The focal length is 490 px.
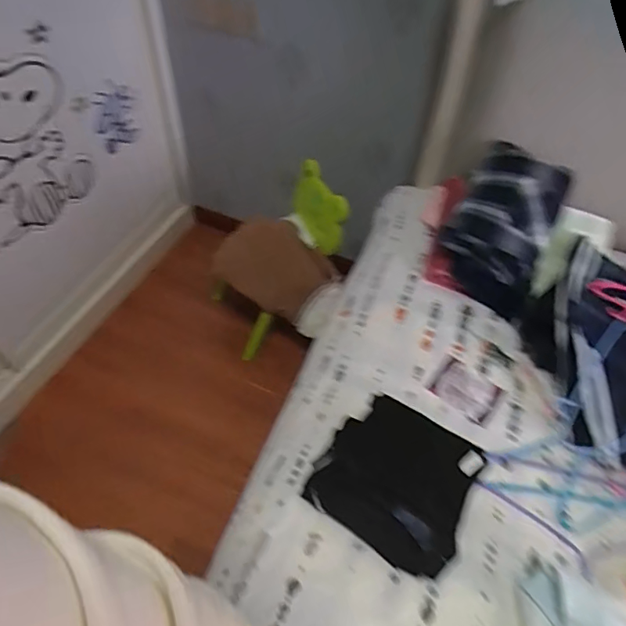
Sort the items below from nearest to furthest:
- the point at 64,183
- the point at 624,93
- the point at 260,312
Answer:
1. the point at 624,93
2. the point at 64,183
3. the point at 260,312

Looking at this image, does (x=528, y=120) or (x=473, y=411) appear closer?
(x=473, y=411)

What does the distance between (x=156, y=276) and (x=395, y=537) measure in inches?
47.57

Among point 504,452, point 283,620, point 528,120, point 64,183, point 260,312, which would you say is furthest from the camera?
point 260,312

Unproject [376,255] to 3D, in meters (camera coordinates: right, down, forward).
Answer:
(0.137, -0.124, 1.054)

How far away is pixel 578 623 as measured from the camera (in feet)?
1.916

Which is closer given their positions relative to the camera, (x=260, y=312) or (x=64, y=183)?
(x=64, y=183)

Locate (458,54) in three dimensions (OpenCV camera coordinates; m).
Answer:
(0.312, -0.553, 1.046)

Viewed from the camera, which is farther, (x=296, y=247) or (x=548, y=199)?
(x=296, y=247)

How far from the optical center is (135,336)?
4.871ft

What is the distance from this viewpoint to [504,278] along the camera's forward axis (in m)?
0.911

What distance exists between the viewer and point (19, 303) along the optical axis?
4.167 feet

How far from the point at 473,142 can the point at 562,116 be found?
180mm

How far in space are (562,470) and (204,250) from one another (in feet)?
3.927

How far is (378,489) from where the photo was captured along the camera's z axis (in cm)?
67.5

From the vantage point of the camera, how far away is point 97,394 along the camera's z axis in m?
1.401

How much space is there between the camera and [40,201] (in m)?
1.235

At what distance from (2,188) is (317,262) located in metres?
0.797

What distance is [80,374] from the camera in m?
1.425

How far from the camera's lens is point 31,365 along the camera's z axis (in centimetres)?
138.5

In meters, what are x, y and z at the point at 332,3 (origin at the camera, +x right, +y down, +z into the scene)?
(0.046, -0.719, 1.137)

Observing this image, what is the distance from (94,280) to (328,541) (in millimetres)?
1177

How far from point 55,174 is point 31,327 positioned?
420 millimetres
